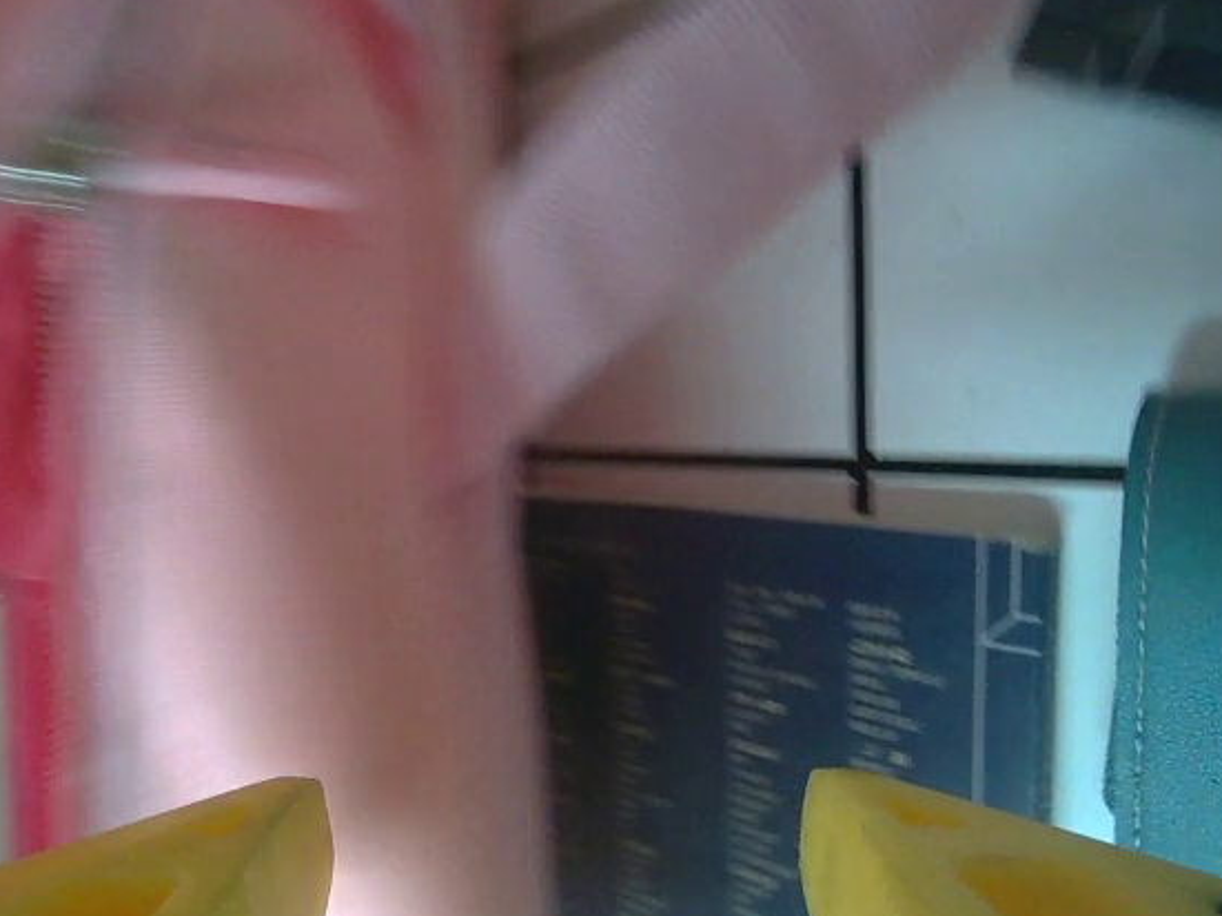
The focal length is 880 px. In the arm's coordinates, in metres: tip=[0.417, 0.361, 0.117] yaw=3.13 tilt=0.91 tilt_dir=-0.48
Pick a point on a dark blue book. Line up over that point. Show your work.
Dark blue book: at (790, 713)
Spot straight below the gripper: (956, 651)
Offset right in the image ≈ -0.034 m
Offset up in the image ≈ -0.019 m
Image right, in the arm's axes = (cos(yaw), sin(yaw)) = (cos(3.13), sin(3.13)) = (-1.000, 0.012)
Image up, in the arm's axes = (-sin(yaw), cos(yaw)) = (-0.012, -1.000)
Move = offset right · image right + offset up · image up = -0.034 · (-1.000, 0.012) + (-0.019) · (-0.012, -1.000) = (0.034, 0.019) m
Goal = tip + move = (0.417, 0.361) + (0.034, 0.019) = (0.451, 0.380) m
Distance to move = √(0.034² + 0.019²) = 0.039 m
Lined up to begin with (within 0.02 m)? 0.039 ≥ 0.02, so no
